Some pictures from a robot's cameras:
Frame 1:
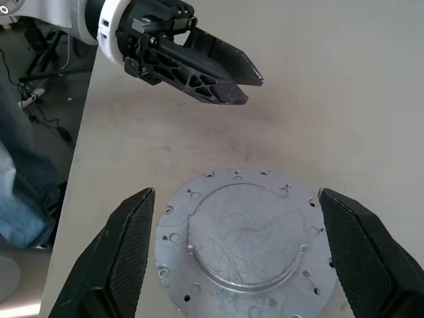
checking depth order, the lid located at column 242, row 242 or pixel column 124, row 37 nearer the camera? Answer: Looks like the lid located at column 242, row 242.
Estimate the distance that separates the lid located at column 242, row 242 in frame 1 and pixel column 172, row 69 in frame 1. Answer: 0.114 meters
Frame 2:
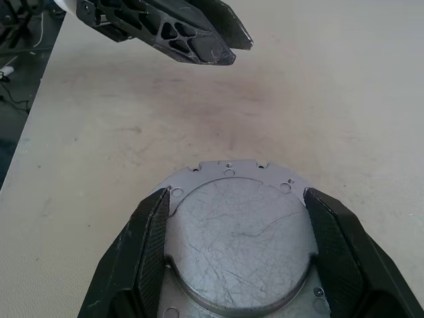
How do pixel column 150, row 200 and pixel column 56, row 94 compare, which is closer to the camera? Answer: Pixel column 150, row 200 is in front.
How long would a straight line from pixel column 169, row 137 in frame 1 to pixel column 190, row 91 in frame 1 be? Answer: approx 0.083 meters
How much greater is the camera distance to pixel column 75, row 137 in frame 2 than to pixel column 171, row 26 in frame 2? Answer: by 0.070 meters
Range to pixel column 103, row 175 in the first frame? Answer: The camera is 0.219 meters from pixel column 103, row 175 in the first frame.
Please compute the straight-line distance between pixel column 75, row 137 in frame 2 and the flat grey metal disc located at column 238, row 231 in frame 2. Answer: Just about 0.152 meters.
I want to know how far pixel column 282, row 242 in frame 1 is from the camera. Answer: Maybe 0.128 meters.
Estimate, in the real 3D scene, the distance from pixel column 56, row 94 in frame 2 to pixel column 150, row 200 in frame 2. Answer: Approximately 0.192 meters.
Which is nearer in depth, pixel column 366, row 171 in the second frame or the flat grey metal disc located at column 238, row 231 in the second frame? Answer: The closer one is the flat grey metal disc located at column 238, row 231 in the second frame.
